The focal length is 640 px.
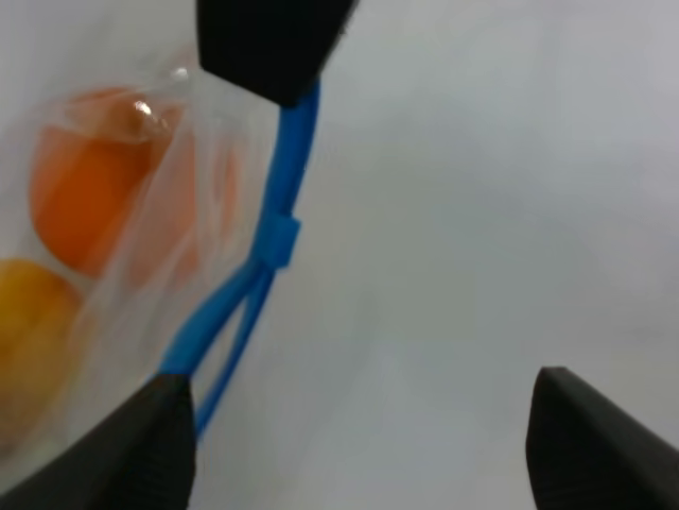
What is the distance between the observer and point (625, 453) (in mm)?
84

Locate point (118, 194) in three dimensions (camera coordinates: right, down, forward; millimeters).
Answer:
(-86, -22, 254)

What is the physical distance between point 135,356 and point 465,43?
0.181 meters

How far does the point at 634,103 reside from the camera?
240 mm

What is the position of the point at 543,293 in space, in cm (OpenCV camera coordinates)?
(7.3, 1.5, 22.9)

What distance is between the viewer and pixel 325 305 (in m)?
0.246

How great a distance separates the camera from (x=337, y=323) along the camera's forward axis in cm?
24.3

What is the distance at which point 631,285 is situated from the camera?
0.223 m

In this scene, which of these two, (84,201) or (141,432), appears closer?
(141,432)

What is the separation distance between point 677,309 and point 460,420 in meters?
0.081

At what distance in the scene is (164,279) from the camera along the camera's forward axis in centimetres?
25.3

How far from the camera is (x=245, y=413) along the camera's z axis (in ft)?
0.788

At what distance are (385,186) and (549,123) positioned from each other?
2.58 inches

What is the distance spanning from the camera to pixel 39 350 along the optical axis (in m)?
0.250

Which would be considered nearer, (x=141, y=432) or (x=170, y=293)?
(x=141, y=432)

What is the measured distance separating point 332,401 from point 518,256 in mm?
85

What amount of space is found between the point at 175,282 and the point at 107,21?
0.386ft

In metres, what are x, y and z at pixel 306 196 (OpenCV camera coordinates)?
(-0.013, -0.022, 0.260)

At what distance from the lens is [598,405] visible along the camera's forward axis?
97 millimetres

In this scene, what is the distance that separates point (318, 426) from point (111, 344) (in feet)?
0.290

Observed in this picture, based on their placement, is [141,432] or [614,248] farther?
[614,248]
